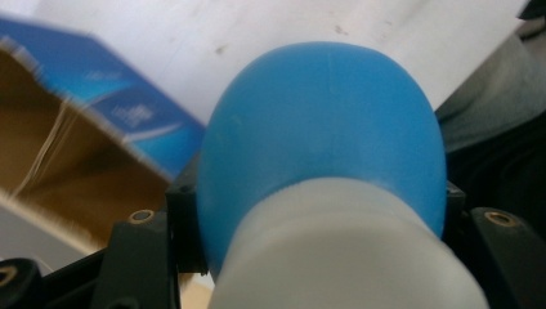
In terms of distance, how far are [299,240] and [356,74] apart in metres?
0.053

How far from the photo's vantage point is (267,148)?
0.257ft

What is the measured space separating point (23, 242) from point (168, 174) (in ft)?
1.349

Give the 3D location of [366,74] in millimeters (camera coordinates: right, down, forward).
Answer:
(28, -24, 83)

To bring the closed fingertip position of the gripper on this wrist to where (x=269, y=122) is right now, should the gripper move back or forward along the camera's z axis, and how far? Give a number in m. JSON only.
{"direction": "back", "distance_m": 0.033}

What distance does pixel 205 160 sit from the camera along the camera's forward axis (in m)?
0.089

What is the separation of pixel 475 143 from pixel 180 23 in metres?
0.470

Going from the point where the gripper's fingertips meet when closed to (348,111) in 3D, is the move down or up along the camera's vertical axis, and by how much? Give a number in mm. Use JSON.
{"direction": "up", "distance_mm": 19}

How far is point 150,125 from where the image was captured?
249mm

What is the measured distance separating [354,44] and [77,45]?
0.299 metres

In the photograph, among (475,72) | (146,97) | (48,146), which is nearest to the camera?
(48,146)

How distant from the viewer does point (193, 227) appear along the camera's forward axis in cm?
9.3

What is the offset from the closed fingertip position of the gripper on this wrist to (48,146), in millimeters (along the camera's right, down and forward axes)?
(-175, -13, 91)

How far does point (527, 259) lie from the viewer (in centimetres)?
6.6

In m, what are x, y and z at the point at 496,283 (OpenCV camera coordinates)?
(0.052, 0.030, 0.064)

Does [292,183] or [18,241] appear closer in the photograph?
[292,183]

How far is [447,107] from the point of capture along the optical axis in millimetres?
459

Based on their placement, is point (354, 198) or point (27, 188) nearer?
point (354, 198)

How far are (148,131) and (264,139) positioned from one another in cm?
19.0

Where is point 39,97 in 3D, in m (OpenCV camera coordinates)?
(-0.251, -0.061, 0.298)

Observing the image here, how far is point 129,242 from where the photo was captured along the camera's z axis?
0.073 metres

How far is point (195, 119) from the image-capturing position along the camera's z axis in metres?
0.354

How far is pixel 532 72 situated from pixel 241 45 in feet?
1.407

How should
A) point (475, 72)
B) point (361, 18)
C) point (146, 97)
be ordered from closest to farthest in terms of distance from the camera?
point (146, 97) < point (361, 18) < point (475, 72)

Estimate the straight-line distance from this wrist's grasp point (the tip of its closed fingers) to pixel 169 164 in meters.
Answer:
0.142

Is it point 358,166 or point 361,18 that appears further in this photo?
point 361,18

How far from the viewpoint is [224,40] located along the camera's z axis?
0.332 meters
